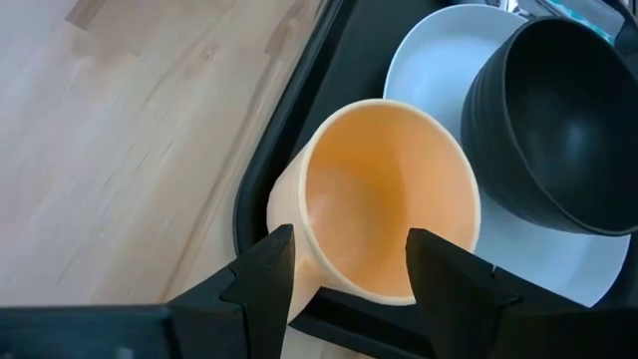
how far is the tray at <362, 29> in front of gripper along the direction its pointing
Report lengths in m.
0.196 m.
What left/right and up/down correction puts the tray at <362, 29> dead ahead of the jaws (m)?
0.023 m right and 0.084 m up.
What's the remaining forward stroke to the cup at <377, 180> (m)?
0.093 m.
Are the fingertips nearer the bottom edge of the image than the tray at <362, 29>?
Yes.
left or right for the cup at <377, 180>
Right.
